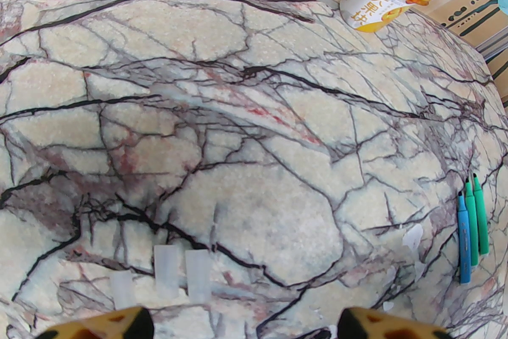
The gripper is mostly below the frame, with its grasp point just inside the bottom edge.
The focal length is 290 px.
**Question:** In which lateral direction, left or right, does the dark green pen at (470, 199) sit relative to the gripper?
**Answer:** right

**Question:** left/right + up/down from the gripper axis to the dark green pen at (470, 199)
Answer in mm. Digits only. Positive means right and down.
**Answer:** (306, 63)

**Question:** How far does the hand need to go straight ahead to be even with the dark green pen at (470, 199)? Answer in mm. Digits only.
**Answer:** 165

